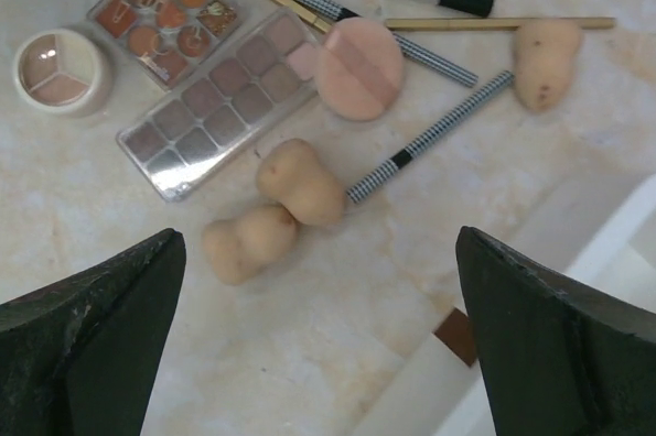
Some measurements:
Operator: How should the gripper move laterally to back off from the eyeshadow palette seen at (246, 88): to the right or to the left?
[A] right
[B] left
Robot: A
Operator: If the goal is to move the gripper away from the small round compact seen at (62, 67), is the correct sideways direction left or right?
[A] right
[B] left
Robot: A
